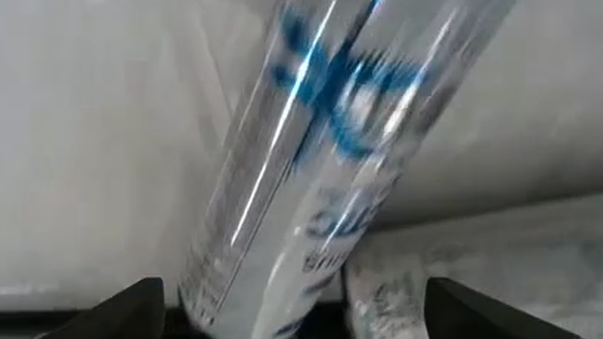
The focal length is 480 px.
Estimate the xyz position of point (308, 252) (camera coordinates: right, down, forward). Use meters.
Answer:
(0.002, 0.026, 0.148)

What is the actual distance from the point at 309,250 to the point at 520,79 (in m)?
0.095

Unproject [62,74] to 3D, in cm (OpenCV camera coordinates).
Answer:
(-9.4, -3.7, 18.2)

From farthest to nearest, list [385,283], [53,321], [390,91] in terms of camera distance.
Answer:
1. [53,321]
2. [385,283]
3. [390,91]

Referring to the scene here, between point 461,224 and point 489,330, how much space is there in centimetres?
11.4

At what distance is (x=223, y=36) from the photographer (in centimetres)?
17.3

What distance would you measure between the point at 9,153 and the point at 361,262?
0.529 ft

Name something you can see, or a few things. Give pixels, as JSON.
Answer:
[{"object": "can", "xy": [324, 165]}]

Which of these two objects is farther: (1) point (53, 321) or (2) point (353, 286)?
(1) point (53, 321)

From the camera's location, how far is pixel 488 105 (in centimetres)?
18.1

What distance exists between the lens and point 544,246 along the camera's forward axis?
0.177m

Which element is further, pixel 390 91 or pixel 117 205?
pixel 117 205

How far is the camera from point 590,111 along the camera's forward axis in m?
0.181

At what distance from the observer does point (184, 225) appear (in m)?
0.218

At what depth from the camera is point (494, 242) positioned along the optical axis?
183mm

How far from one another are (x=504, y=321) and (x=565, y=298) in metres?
0.099

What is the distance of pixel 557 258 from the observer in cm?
17.4

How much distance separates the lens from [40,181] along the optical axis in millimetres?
210
